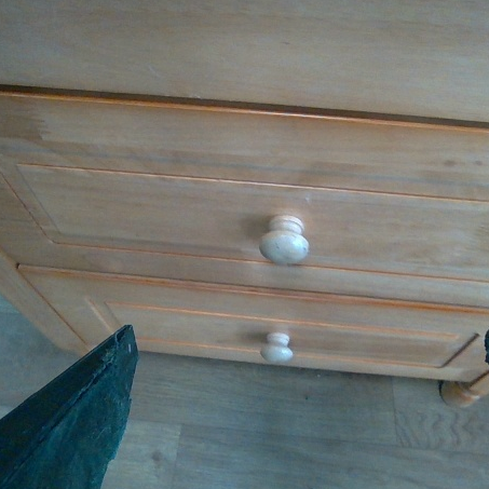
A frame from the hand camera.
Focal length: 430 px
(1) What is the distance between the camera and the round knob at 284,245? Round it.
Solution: The round knob at 284,245 sits about 0.21 m away.
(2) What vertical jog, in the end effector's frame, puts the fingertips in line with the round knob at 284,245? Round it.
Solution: For the arm to point straight at the round knob at 284,245, its up/down shift in the end effector's frame is 0.04 m down.
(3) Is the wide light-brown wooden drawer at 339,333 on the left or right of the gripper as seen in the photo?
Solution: Right for the wide light-brown wooden drawer at 339,333.
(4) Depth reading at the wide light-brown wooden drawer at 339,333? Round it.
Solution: The camera is 0.33 m from the wide light-brown wooden drawer at 339,333.
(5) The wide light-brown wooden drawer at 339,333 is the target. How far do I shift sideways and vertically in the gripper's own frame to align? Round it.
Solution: The alignment correction needed for the wide light-brown wooden drawer at 339,333 in the gripper frame is 0.04 m to the right and 0.16 m down.
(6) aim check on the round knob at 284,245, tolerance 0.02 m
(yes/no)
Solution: no
